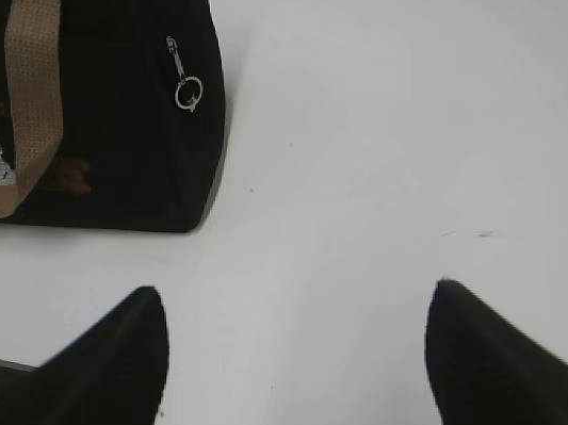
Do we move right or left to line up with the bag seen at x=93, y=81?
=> left
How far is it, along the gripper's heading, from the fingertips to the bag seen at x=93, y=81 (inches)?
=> 8.2
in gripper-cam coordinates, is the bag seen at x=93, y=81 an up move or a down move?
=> up
